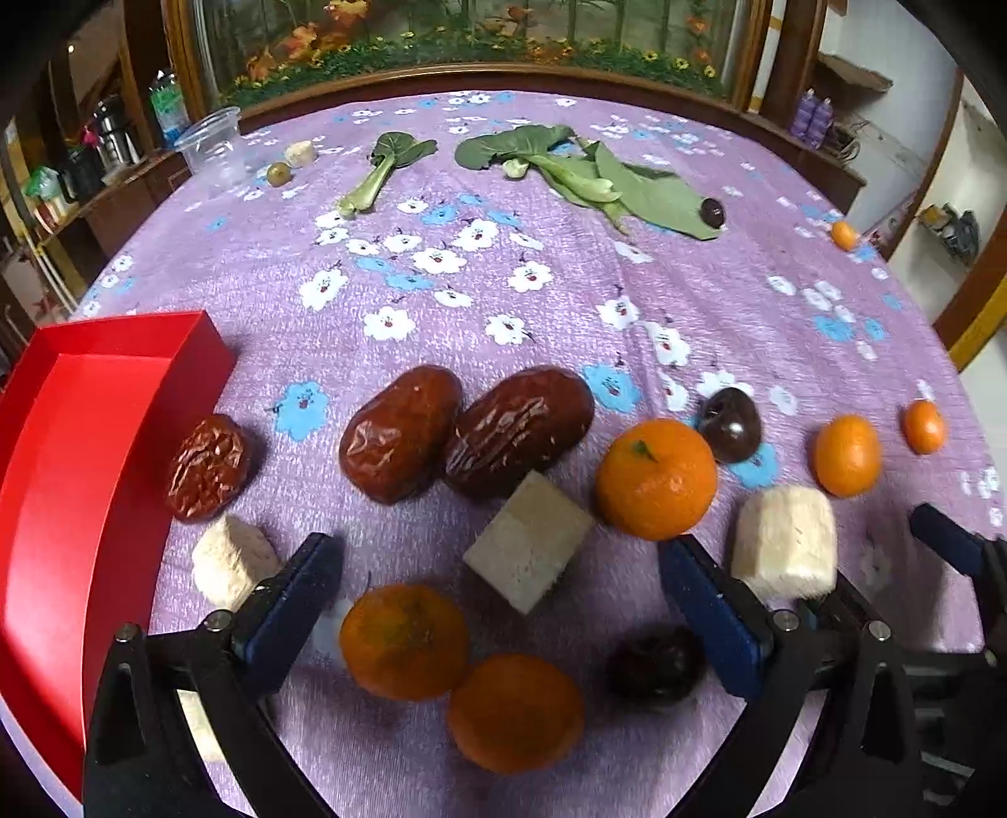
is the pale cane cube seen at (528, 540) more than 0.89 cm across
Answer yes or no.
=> Yes
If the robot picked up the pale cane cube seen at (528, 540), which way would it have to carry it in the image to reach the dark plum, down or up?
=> Down
